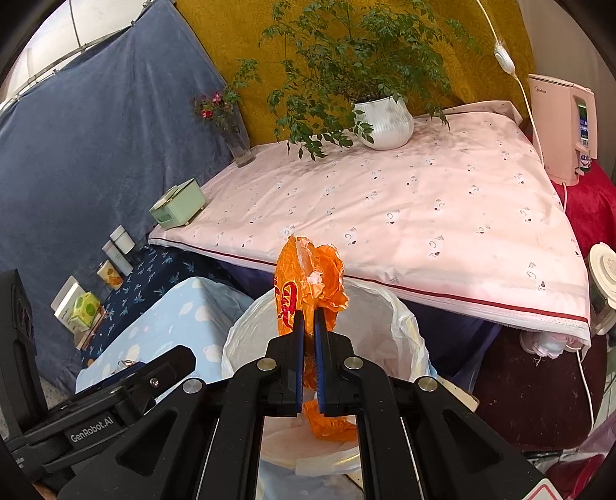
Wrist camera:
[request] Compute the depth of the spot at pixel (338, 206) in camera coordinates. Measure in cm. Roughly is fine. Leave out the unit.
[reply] 43
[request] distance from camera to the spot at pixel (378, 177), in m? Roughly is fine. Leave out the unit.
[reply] 0.45
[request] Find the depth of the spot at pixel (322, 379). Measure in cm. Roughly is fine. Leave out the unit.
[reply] 7
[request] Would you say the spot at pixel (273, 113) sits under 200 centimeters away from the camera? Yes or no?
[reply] Yes.
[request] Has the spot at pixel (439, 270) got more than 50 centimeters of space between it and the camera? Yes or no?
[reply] No.
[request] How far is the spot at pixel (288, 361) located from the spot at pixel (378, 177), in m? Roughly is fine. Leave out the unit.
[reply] 0.45
